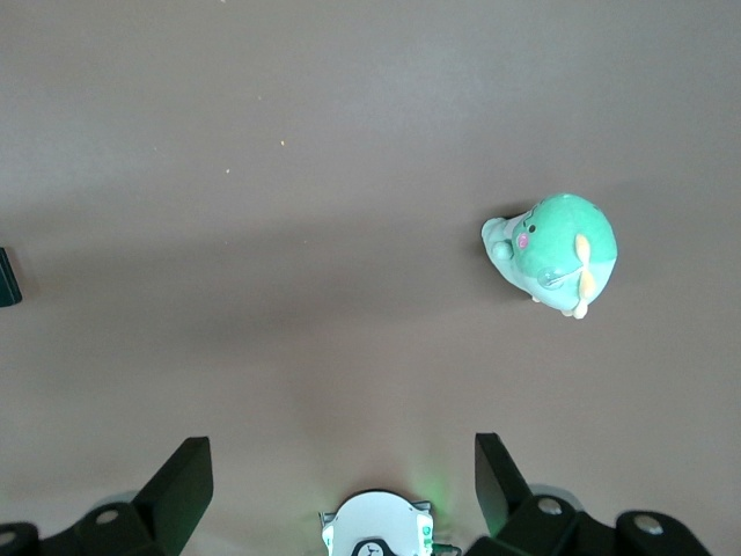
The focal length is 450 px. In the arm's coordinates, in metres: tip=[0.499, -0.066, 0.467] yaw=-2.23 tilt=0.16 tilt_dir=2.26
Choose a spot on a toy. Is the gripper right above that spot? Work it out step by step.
Toy: at (557, 249)
Where the gripper would land: (373, 230)
Offset right in the picture ≈ 0.186 m
Offset up in the picture ≈ 0.008 m (measured in the arm's xy plane; from this camera angle, the point appears below the landing spot)
Picture right, in the arm's axes = (cos(yaw), sin(yaw)) = (cos(-2.23), sin(-2.23)) = (-0.612, -0.790)
Picture up, in the arm's axes = (-sin(yaw), cos(yaw)) = (0.790, -0.612)
Move = offset right × picture right + offset up × picture up = 0.186 × (-0.612, -0.790) + 0.008 × (0.790, -0.612) = (-0.108, -0.152) m
Goal = tip + move = (0.499, -0.066) + (-0.108, -0.152) = (0.391, -0.218) m
Length of the move = √((-0.108)² + (-0.152)²) = 0.186 m
Lined up (within 0.02 m)? 0.186 ≥ 0.02, so no
